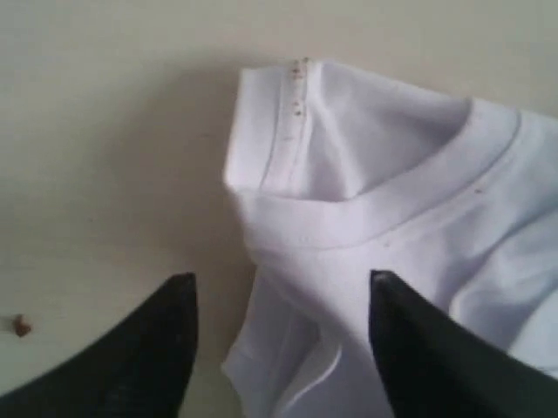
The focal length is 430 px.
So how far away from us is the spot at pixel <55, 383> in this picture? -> 6.8 centimeters
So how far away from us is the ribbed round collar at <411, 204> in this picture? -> 19.1 centimeters
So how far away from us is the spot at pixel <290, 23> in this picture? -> 18.0 centimeters
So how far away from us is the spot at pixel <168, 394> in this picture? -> 10.8 centimeters
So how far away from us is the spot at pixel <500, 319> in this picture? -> 19.9 centimeters
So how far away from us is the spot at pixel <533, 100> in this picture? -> 19.5 centimeters
